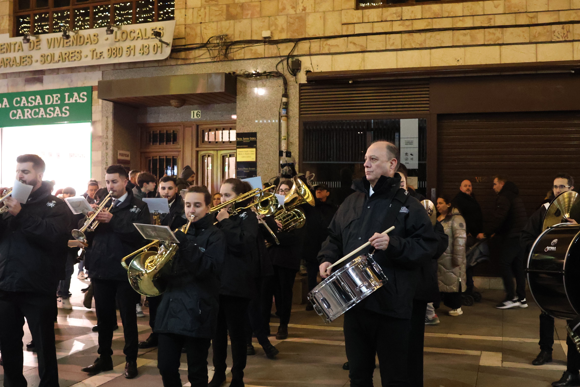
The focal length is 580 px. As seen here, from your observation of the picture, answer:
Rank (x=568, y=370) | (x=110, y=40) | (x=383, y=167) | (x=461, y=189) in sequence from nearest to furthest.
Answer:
(x=383, y=167), (x=568, y=370), (x=461, y=189), (x=110, y=40)

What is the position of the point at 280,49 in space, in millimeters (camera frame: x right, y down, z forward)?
(-180, -2672, 10889)

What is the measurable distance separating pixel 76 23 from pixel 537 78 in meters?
9.34

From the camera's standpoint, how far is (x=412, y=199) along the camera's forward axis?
3.69m

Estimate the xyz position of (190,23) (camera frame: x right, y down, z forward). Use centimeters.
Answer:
(-193, -330, 1151)

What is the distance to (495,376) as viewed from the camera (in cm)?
528

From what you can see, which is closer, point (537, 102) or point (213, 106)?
point (537, 102)

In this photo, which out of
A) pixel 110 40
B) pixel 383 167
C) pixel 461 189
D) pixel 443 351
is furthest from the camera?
pixel 110 40

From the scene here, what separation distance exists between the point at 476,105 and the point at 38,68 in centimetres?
900

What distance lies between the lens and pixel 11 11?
13176 mm

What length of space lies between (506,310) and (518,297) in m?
0.40

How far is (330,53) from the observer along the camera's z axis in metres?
10.6

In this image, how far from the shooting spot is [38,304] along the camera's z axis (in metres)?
4.38

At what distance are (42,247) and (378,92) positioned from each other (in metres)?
7.26

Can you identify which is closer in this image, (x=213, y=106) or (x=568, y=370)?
(x=568, y=370)

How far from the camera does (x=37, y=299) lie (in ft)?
14.4

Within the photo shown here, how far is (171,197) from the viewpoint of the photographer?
23.2ft

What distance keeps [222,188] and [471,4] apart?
6.50 m

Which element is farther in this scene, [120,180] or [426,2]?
[426,2]

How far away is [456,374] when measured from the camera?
5363mm

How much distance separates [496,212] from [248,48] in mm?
5467

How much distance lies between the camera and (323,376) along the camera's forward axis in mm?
5363

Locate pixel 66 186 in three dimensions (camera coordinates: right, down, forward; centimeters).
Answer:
(-461, -14, 1226)
